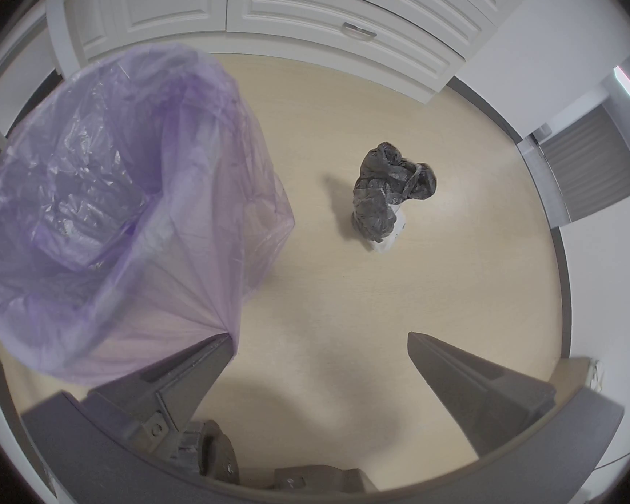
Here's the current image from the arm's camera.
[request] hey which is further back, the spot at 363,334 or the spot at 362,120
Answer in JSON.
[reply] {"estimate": "spot at 362,120"}
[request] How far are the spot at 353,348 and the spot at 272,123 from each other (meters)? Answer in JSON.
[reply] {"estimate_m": 0.482}
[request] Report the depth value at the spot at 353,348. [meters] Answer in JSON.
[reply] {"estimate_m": 0.300}
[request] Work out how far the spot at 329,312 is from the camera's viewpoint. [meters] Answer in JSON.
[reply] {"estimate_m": 0.304}
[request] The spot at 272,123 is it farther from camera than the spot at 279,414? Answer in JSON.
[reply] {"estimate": true}
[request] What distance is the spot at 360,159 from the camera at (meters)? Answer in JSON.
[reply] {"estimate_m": 0.402}
